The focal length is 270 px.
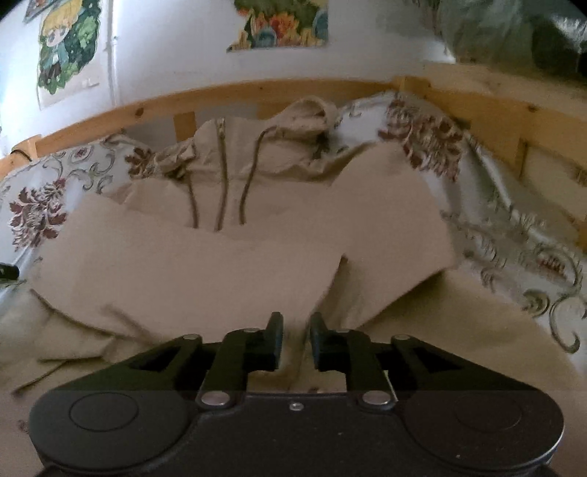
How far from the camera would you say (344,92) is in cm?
53.9

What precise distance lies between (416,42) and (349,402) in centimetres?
81.2

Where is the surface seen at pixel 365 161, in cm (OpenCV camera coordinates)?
(9.1, -12.2, 34.3)

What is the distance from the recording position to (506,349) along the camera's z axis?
5.29 inches

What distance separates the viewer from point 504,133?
30.9 cm

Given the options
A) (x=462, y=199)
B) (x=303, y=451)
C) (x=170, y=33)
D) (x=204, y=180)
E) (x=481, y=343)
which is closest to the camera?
(x=303, y=451)

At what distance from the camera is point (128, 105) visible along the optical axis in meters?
0.49

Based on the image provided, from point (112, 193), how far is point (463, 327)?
0.56 meters

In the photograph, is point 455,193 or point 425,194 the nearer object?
point 425,194

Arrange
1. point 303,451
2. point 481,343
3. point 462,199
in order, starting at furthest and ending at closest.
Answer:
point 462,199
point 481,343
point 303,451

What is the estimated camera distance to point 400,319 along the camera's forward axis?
20.6cm

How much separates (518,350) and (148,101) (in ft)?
2.44

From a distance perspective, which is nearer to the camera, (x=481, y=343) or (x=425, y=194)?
(x=481, y=343)

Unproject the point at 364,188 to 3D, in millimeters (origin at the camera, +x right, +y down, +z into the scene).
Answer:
(83, -81, 328)

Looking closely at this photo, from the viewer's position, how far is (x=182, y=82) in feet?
1.76

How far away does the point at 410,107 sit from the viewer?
1.368ft

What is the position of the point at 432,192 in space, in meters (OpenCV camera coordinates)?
(0.177, -0.080, 0.324)

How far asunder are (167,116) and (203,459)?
0.67 metres

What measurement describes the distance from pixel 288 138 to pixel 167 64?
0.44 meters

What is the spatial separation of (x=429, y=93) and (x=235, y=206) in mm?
508

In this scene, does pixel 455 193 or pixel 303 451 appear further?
pixel 455 193

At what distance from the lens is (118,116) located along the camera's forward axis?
0.50 m

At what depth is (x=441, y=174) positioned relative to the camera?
33.9cm
